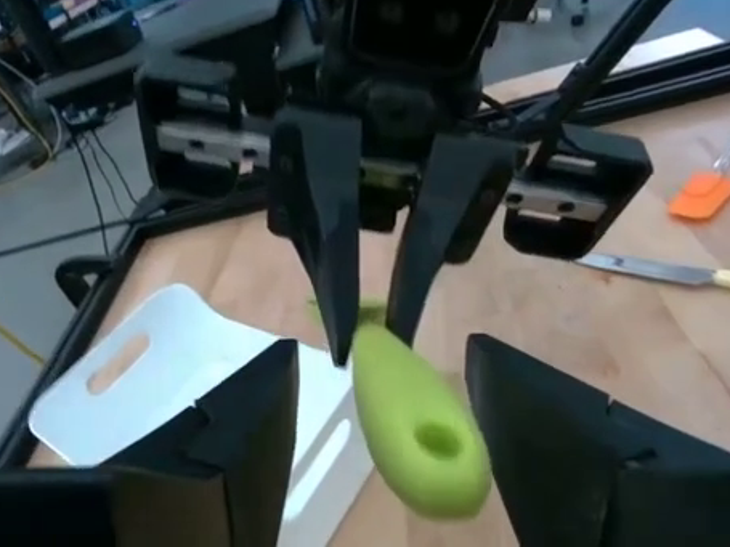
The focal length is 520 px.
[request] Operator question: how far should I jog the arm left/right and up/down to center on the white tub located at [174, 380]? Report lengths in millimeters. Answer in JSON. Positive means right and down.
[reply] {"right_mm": -136, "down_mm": 175}
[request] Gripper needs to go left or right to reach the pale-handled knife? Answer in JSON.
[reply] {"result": "right"}
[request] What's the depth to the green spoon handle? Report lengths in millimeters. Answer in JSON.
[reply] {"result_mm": 75}
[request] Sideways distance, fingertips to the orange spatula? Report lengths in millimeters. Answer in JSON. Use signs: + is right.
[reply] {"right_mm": 289}
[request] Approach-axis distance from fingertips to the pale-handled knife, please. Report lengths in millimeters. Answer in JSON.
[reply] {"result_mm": 223}
